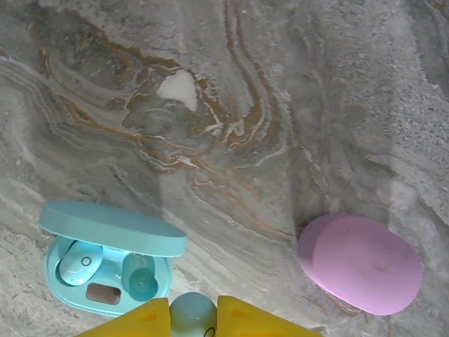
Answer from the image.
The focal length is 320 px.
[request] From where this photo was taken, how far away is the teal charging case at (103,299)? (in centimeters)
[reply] 14.7 cm
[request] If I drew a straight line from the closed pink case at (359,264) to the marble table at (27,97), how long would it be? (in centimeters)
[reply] 18.0 cm
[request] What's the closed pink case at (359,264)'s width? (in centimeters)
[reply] 4.1 cm
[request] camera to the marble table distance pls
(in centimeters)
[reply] 15.7 cm
